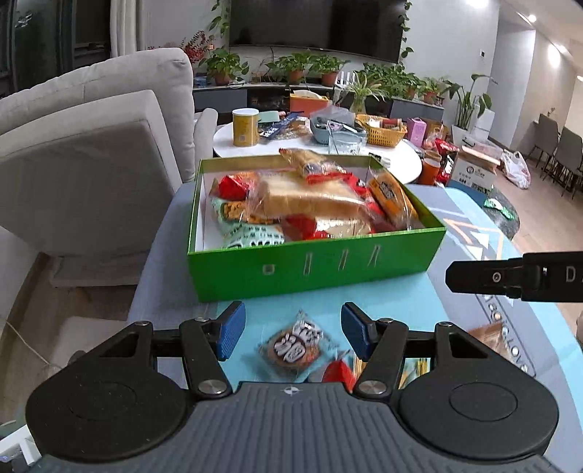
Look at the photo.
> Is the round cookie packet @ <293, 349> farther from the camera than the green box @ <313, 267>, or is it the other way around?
The green box is further away.
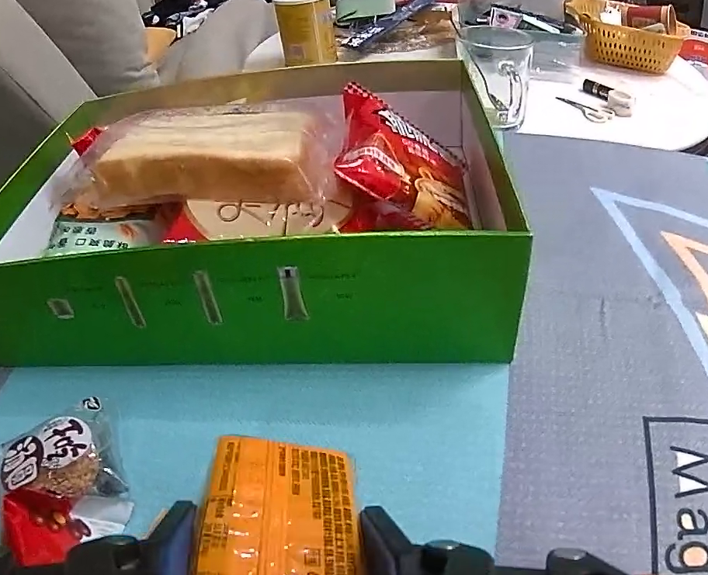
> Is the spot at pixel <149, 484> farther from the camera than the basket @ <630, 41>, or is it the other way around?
The basket @ <630, 41> is further away.
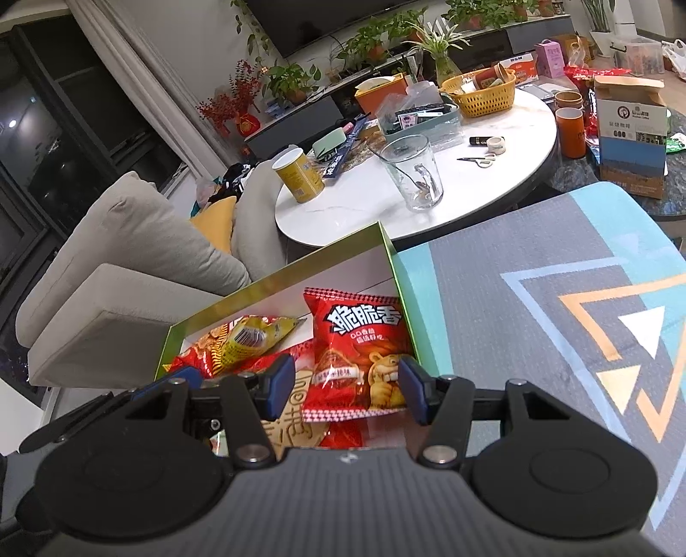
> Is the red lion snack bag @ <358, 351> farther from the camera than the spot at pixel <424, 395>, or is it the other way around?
The red lion snack bag @ <358, 351> is further away.
